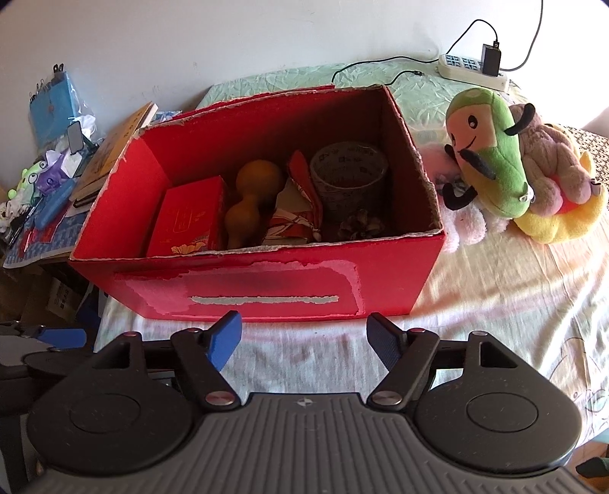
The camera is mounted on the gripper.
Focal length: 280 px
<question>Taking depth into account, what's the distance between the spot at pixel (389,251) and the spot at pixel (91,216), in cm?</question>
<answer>About 26 cm.</answer>
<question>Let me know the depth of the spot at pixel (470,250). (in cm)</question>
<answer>About 27 cm.</answer>
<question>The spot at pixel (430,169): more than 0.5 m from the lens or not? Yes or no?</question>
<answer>No.</answer>
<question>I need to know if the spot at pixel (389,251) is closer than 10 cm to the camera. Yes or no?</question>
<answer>No.</answer>
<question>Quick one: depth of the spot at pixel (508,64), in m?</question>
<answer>About 0.50 m.</answer>
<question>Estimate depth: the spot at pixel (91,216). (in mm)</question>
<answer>About 213 mm.</answer>
